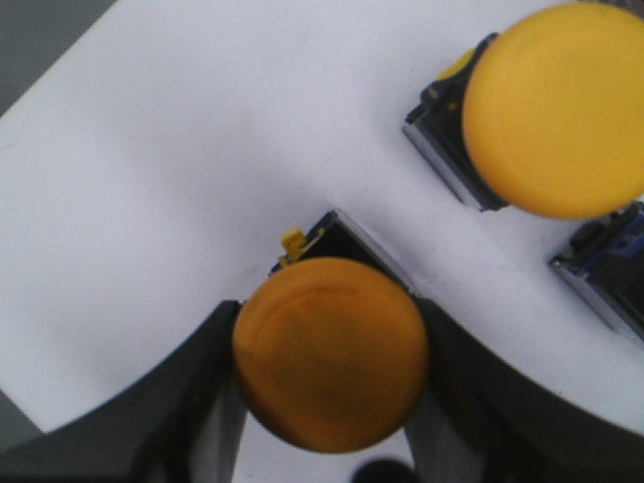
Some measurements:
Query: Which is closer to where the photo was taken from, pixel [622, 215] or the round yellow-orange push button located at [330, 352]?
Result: round yellow-orange push button located at [330, 352]
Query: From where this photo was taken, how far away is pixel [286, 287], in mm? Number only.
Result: 96
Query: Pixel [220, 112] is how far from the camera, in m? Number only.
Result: 0.164
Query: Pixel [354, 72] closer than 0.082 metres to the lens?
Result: No.
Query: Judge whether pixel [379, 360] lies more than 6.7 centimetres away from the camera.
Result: Yes.
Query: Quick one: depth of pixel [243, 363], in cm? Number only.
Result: 9.6
